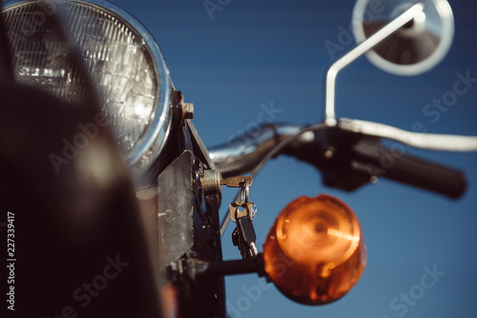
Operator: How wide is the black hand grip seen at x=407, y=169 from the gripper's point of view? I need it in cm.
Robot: 2.7 cm, roughly.
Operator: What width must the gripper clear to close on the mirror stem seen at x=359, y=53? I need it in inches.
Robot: Just about 0.4 in.
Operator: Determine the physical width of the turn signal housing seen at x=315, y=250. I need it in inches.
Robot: That'd be about 3.0 in.
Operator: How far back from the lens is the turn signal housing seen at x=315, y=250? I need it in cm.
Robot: Around 58.2 cm.
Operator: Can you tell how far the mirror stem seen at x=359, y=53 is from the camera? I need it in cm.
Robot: Approximately 78.7 cm.
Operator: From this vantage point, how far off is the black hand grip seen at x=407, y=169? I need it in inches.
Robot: That's 32.6 in.
